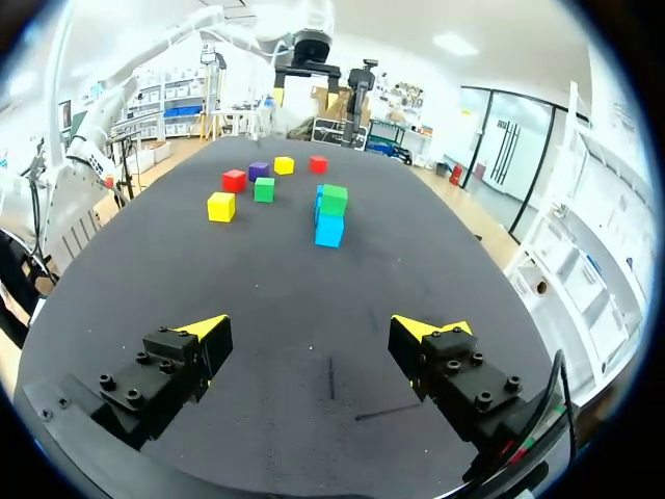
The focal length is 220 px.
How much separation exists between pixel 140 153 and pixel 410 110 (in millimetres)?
5040

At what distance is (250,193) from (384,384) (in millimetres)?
331

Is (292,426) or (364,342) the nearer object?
(292,426)

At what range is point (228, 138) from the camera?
2.174 feet

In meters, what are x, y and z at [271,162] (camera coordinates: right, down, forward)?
(-0.112, -0.192, 0.502)

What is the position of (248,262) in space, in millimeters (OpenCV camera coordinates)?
(-74, 22, 228)

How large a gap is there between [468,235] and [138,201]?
63.5 centimetres

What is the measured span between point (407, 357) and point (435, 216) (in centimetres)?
41.1

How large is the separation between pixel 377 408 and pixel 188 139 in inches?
193.19

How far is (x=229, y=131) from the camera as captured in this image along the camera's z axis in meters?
3.485

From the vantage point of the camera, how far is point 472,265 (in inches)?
11.56

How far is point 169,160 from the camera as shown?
2564 millimetres

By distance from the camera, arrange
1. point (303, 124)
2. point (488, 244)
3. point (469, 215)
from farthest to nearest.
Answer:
point (303, 124), point (469, 215), point (488, 244)

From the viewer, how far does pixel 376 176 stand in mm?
545

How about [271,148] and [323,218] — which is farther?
[271,148]

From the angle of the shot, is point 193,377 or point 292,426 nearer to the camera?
point 193,377

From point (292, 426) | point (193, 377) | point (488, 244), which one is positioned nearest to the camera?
point (193, 377)

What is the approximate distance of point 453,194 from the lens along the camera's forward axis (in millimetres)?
3221

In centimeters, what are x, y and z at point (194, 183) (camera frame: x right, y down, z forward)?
(-23.3, -11.1, 36.0)

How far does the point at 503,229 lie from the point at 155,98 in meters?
7.192

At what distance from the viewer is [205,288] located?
188mm

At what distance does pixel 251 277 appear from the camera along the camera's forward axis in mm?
212

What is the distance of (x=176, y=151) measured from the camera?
2.943 m
